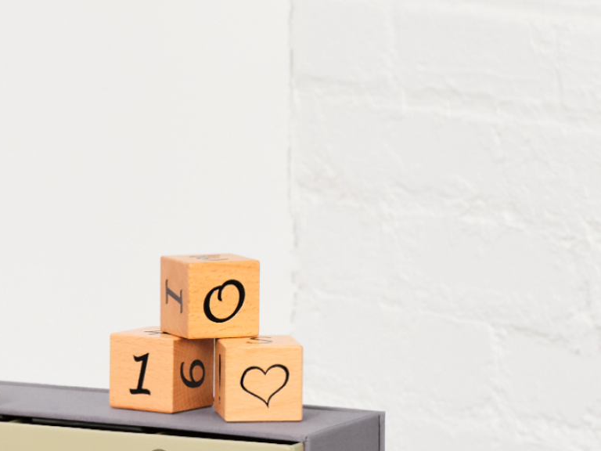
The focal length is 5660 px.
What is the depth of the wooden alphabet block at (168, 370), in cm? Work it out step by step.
Edge pixels: (110, 370), (213, 370)
True size ≈ 5.7 cm
Size in the image = 213 - 110 = 103 px
Depth = focal length * true size / size in the image = 5660 * 5.7 / 103 = 313.2 cm
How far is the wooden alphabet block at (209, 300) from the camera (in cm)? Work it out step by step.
Edge pixels: (159, 295), (259, 295)
True size ≈ 5.5 cm
Size in the image = 259 - 159 = 100 px
Depth = focal length * true size / size in the image = 5660 * 5.5 / 100 = 311.3 cm
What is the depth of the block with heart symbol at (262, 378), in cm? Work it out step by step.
Edge pixels: (213, 379), (302, 378)
True size ≈ 4.8 cm
Size in the image = sqrt((302 - 213)^2 + (379 - 378)^2) = 89 px
Depth = focal length * true size / size in the image = 5660 * 4.8 / 89 = 305.3 cm
